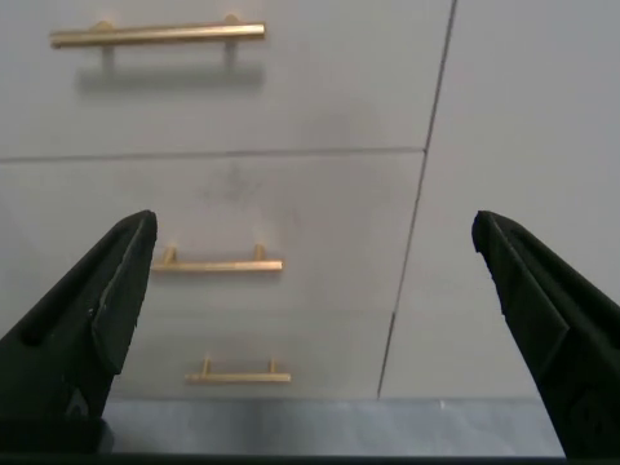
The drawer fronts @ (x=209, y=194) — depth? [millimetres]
about 423 millimetres
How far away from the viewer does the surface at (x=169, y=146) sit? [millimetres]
about 382 millimetres
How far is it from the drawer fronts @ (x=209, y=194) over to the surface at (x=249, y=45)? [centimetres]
about 15.5 centimetres
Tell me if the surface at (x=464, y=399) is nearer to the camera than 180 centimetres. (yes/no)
yes
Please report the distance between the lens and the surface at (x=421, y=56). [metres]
about 0.347 metres
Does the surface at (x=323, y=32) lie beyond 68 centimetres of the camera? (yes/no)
no
